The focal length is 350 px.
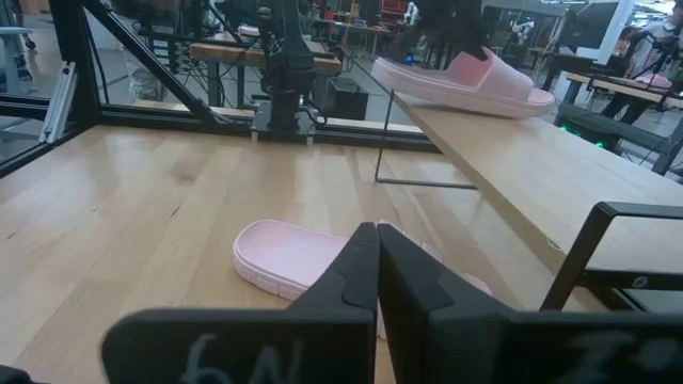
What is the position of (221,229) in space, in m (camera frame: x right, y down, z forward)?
(-0.142, 0.045, 0.412)

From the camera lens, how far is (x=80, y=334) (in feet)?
0.877

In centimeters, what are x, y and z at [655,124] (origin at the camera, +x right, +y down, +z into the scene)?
(269.5, -57.8, 294.9)

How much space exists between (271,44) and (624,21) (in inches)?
161.18

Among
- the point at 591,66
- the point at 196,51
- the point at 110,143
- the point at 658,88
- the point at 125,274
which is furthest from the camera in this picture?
the point at 591,66

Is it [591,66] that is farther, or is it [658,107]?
[591,66]

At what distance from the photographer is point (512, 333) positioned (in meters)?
0.037

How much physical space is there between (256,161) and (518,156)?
41.8cm

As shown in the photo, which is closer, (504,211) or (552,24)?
(504,211)

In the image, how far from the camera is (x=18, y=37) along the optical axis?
2.570 meters

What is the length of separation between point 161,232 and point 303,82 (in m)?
0.386

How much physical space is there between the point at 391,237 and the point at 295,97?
24.09 inches

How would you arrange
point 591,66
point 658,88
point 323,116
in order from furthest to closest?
point 591,66
point 658,88
point 323,116

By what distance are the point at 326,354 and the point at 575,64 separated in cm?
445.9

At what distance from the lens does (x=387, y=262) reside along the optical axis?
85 mm

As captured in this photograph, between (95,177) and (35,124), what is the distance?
278mm

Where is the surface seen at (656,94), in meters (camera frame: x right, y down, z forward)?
(2.572, -0.793, 2.806)

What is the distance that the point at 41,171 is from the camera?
478mm

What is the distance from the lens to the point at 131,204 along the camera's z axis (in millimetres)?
434

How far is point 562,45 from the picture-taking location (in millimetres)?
3671

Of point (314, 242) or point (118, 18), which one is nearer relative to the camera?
point (314, 242)

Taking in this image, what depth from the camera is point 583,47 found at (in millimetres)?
3545

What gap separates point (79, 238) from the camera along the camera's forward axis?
364 millimetres
